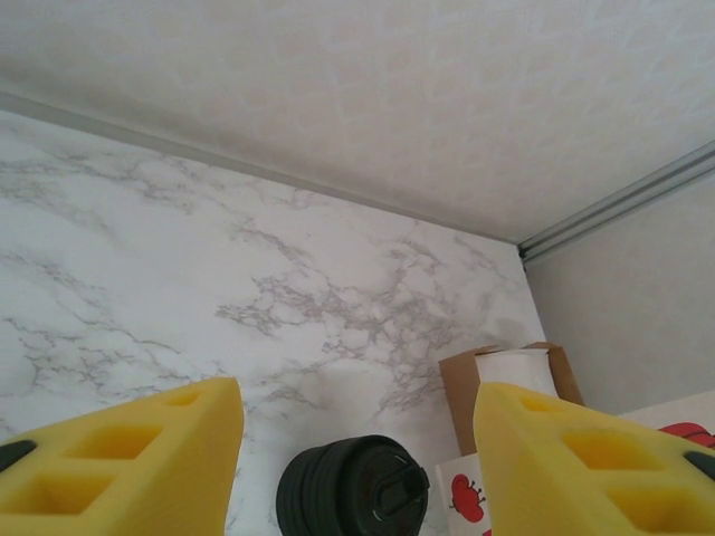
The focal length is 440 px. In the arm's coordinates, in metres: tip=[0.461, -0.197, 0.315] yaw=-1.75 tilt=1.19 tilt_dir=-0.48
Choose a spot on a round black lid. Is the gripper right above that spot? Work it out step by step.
Round black lid: pixel (383, 486)
Going straight down, the gripper lands at: (106, 494)
Offset right in the picture ≈ 0.168 m
Offset up in the picture ≈ 0.011 m
Picture right, in the arm's axes = (cos(yaw), sin(yaw)) = (cos(-1.75), sin(-1.75)) = (-0.178, -0.984)
Picture up, in the arm's axes = (-sin(yaw), cos(yaw)) = (0.984, -0.178)
Move = offset right * picture right + offset up * picture up = 0.168 * (-0.178, -0.984) + 0.011 * (0.984, -0.178) = (-0.019, -0.167) m
Goal = tip + move = (0.461, -0.197) + (-0.019, -0.167) = (0.442, -0.364) m
Distance to move = sqrt((-0.019)^2 + (-0.167)^2) = 0.168 m
Lined up (within 0.02 m)? 0.168 >= 0.02, so no
